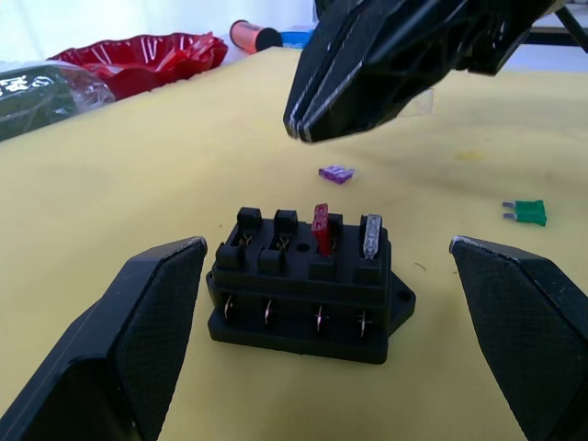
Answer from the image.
<question>Say which is nearer to the lens: the tiny purplish fuse at pixel column 337, row 174 or the red fuse at pixel column 321, row 229.</question>
<answer>the red fuse</answer>
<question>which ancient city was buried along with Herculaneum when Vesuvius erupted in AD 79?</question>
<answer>Pompeii was buried in that eruption.</answer>
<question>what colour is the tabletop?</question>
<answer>Pale yellow</answer>
<question>What's the camera depth reading for the grey translucent fuse at pixel column 372, row 235?</question>
<answer>approximately 12.8 cm</answer>
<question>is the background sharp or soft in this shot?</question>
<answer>Soft, slightly blurry</answer>
<question>How far is it from the grey translucent fuse at pixel column 372, row 235 over to the tiny purplish fuse at pixel column 337, row 174?</question>
<answer>approximately 10.8 cm</answer>
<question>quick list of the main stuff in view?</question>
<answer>Fuse box, loose and fitted fuses, gripper fingers, crinkled tray, plastic bottle</answer>
